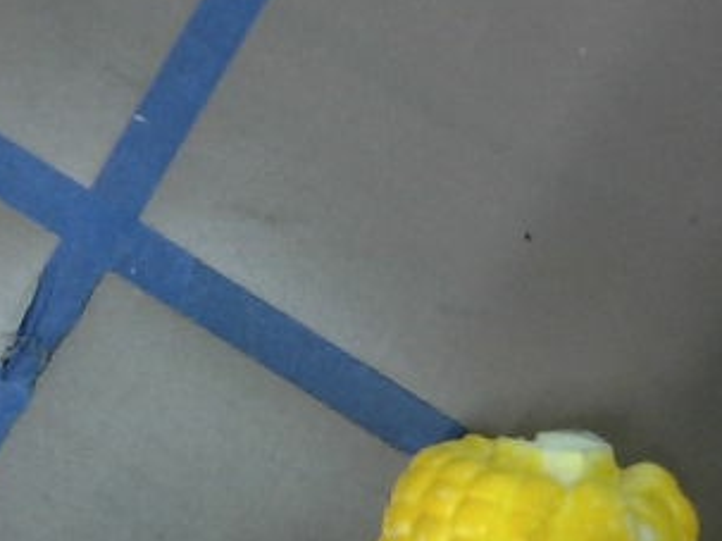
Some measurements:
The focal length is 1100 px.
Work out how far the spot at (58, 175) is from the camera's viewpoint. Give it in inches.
7.8in
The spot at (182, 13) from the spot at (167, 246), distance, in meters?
0.041m
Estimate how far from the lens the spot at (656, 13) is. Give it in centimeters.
19.8cm
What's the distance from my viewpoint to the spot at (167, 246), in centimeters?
19.8cm
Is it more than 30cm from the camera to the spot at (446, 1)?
no
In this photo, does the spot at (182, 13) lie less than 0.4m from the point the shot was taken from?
yes
